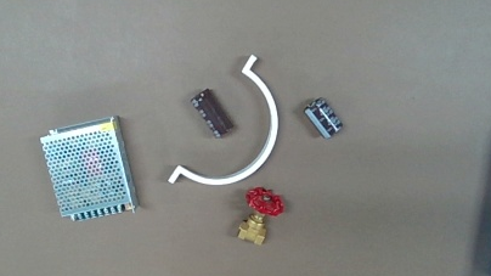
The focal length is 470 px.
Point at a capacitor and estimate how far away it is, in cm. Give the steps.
Pixel: (213, 113)
Edges: (198, 92), (227, 132)
Size in the image = √((227 - 198)² + (132 - 92)²) = 49 px
True size ≈ 6.5 cm
Depth = focal length × true size / size in the image = 470 × 6.5 / 49 = 62.3 cm
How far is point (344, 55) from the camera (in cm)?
61.6
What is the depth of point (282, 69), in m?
0.623
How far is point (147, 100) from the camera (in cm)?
63.8
